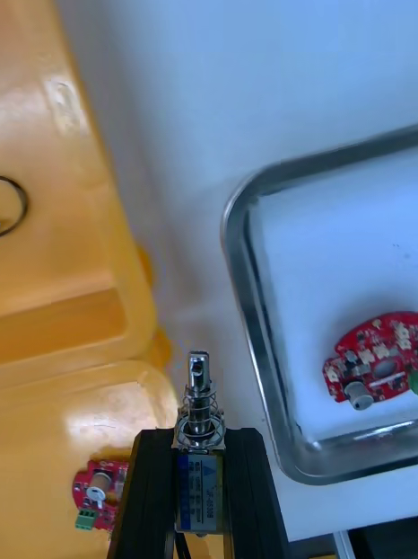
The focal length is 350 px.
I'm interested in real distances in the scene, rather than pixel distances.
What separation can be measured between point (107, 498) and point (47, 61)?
0.34 meters

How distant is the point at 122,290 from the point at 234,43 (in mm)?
155

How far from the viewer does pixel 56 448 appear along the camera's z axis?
29.8 cm

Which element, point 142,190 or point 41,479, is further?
point 41,479

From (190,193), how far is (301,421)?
0.21m

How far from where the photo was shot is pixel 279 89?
209 millimetres

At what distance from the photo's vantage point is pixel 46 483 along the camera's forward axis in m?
0.31

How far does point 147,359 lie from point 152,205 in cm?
11.8

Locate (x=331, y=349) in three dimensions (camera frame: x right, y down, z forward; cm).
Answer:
(9.4, 5.3, 27.3)

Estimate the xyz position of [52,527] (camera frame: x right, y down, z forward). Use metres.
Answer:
(-0.150, 0.237, 0.335)

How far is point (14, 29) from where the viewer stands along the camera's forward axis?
0.19 meters

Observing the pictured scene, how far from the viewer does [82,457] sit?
0.30 m

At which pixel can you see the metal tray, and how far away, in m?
(248, 295), 0.226 m

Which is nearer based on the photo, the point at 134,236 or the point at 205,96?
the point at 205,96

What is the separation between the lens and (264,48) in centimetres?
20.1

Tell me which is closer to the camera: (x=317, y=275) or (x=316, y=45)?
(x=316, y=45)

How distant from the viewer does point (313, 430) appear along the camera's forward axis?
0.30 metres

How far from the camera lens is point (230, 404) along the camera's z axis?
294 millimetres
